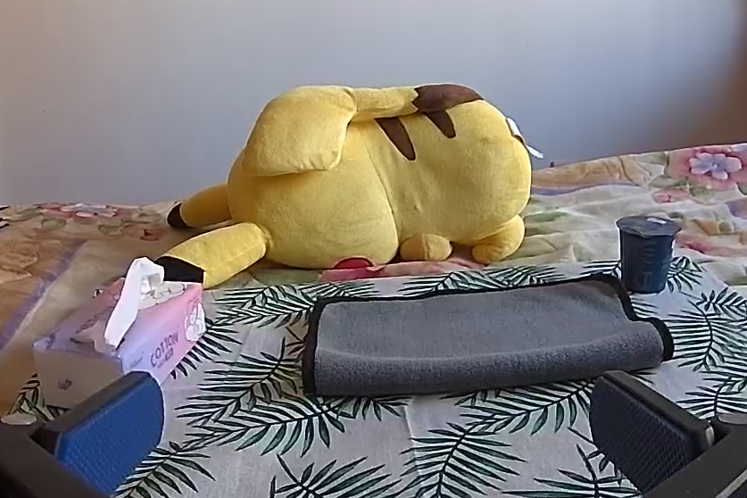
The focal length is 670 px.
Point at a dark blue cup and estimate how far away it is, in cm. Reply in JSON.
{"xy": [644, 236], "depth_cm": 61.6}
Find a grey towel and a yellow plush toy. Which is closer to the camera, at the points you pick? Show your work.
Grey towel: pixel (466, 340), depth ≈ 54.1 cm
Yellow plush toy: pixel (337, 175), depth ≈ 77.5 cm
Comparison: 54.1 < 77.5
Answer: grey towel
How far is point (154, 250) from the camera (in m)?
0.874
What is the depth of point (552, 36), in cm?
175.2
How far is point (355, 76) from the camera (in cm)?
176.3
